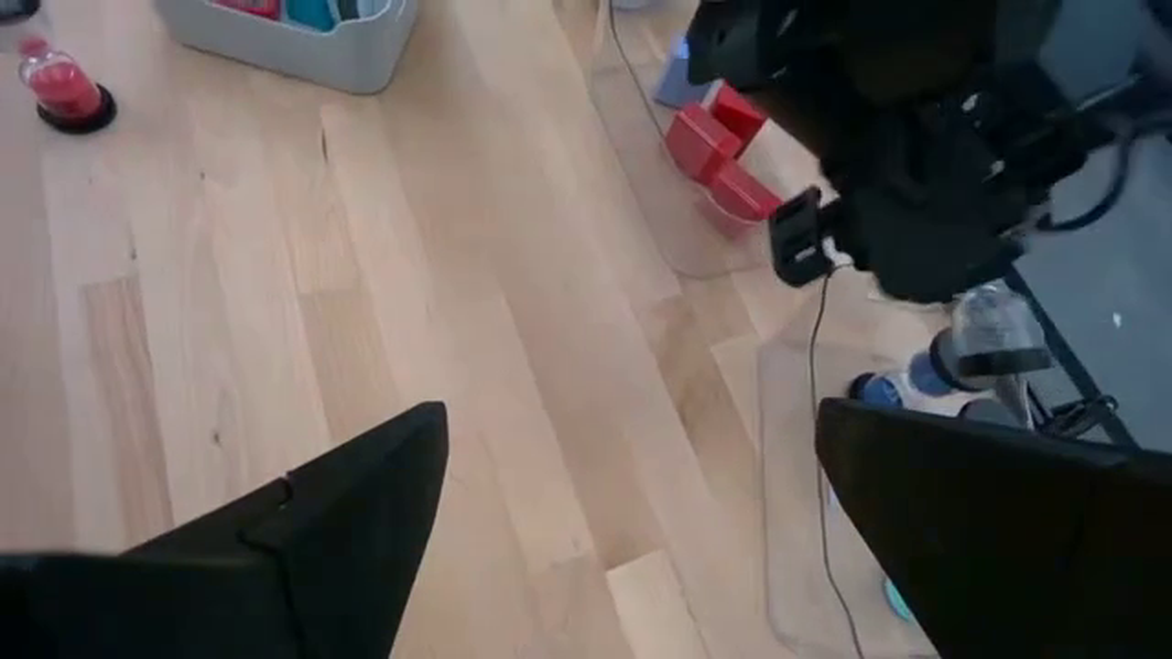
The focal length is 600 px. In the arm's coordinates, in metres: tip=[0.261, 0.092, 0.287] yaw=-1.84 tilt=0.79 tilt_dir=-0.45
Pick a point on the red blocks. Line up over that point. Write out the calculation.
Red blocks: at (720, 149)
Where the gripper would land: (514, 544)
Gap right in the picture ≈ 0.150 m
Gap up in the picture ≈ 0.308 m
Picture right, in the arm's axes = (cos(yaw), sin(yaw)) = (cos(-1.84), sin(-1.84)) = (-0.266, -0.964)
Picture up, in the arm's axes = (-sin(yaw), cos(yaw)) = (0.964, -0.266)
Move = gap right × picture right + gap up × picture up = 0.150 × (-0.266, -0.964) + 0.308 × (0.964, -0.266) = (0.257, -0.227) m
Target = tip + move = (0.261, 0.092) + (0.257, -0.227) = (0.518, -0.135) m
Distance to move = √(0.257² + (-0.227)²) = 0.343 m
Lined up to begin with (within 0.02 m)? 0.343 ≥ 0.02, so no
